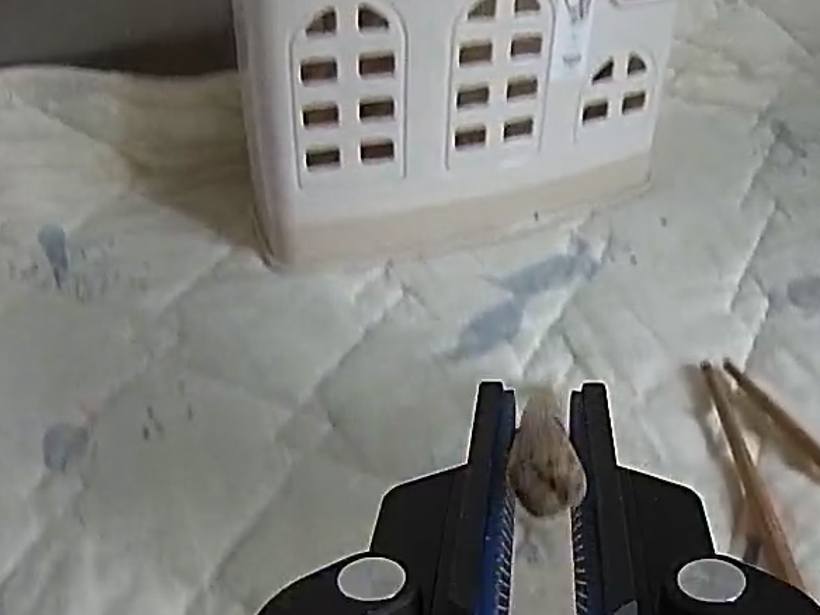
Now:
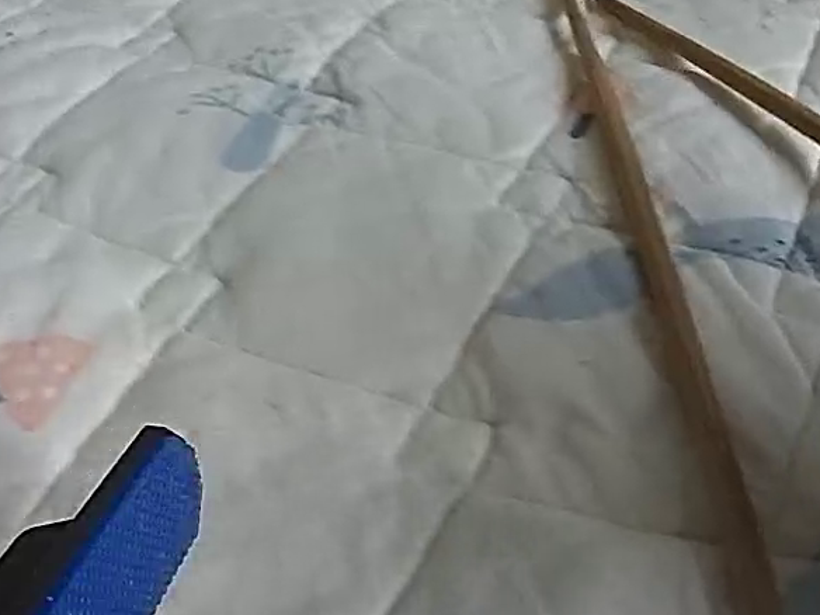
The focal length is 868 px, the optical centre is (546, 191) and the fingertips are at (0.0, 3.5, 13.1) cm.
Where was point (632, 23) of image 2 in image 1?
[774, 419]
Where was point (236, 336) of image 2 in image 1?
out of view
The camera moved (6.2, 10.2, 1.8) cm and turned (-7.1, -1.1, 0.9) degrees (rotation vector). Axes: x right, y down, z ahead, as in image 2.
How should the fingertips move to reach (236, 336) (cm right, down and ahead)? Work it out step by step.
Match in image 1: out of view, so can't triangulate
Estimated depth ≈ 18.3 cm
Right of the camera ≈ -6.9 cm
Down from the camera ≈ 3.2 cm
From the fingertips = (right, down, depth) - fingertips = (-6.9, 3.2, 18.3) - (0.0, 3.5, 13.1) = (-6.9, -0.3, 5.2) cm
Between the fingers? no
